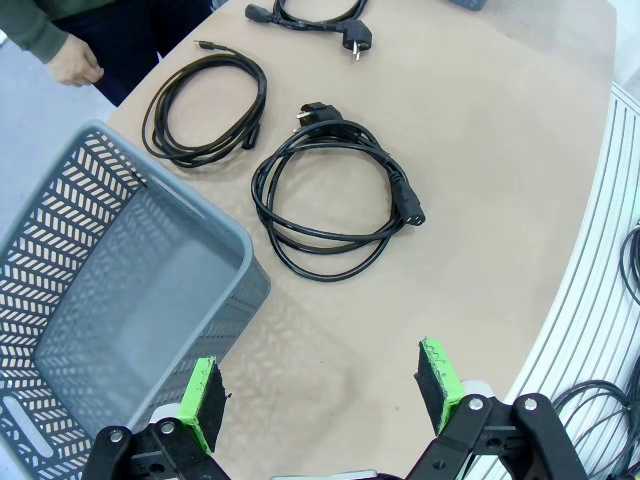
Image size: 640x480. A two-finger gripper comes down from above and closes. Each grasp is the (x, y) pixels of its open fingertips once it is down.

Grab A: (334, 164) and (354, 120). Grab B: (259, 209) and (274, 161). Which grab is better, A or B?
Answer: A

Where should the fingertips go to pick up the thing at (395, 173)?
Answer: [[344, 172], [384, 130]]

